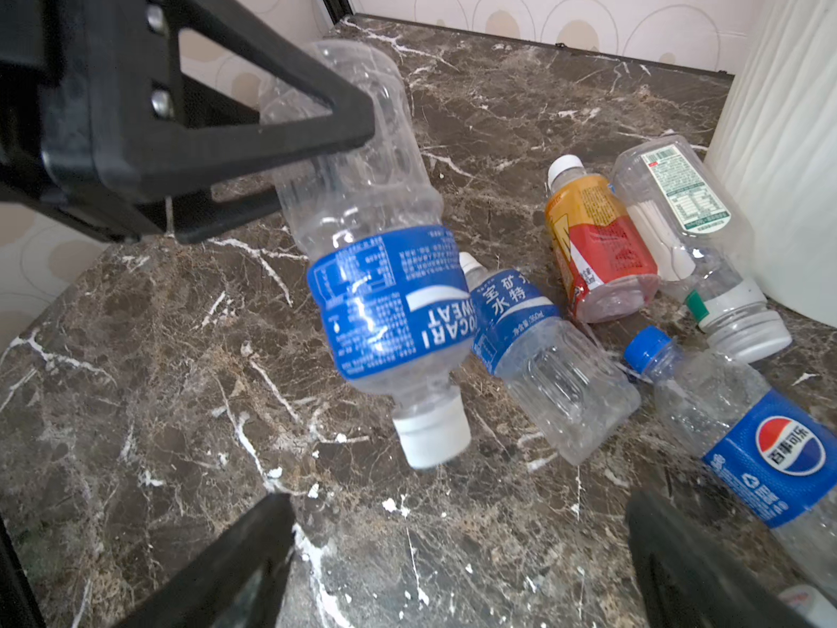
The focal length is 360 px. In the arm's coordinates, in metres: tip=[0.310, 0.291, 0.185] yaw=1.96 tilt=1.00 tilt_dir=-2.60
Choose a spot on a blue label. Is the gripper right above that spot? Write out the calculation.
Blue label: pixel (376, 297)
Spot straight below the gripper: (513, 516)
Error right in the image ≈ -0.028 m
Error up in the image ≈ 0.062 m
Image right, in the arm's axes = (cos(yaw), sin(yaw)) = (cos(1.96), sin(1.96)) = (-0.379, 0.925)
Image up, in the arm's axes = (-sin(yaw), cos(yaw)) = (-0.925, -0.379)
Move = error right * image right + error up * image up = -0.028 * (-0.379, 0.925) + 0.062 * (-0.925, -0.379) = (-0.047, -0.049) m
New position = tip + move = (0.310, 0.291) + (-0.047, -0.049) = (0.263, 0.242) m
Distance to move = sqrt((-0.047)^2 + (-0.049)^2) = 0.068 m
Lined up (within 0.02 m)? 0.068 >= 0.02, so no
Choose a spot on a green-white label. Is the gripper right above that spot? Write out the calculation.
Green-white label: pixel (693, 225)
Spot straight below the gripper: (513, 516)
Error right in the image ≈ 0.137 m
Error up in the image ≈ 0.157 m
Image right, in the arm's axes = (cos(yaw), sin(yaw)) = (cos(1.96), sin(1.96)) = (-0.379, 0.925)
Image up, in the arm's axes = (-sin(yaw), cos(yaw)) = (-0.925, -0.379)
Move = error right * image right + error up * image up = 0.137 * (-0.379, 0.925) + 0.157 * (-0.925, -0.379) = (-0.197, 0.067) m
New position = tip + move = (0.310, 0.291) + (-0.197, 0.067) = (0.113, 0.358) m
Distance to move = sqrt((-0.197)^2 + 0.067^2) = 0.208 m
Lined up (within 0.02 m)? 0.208 >= 0.02, so no
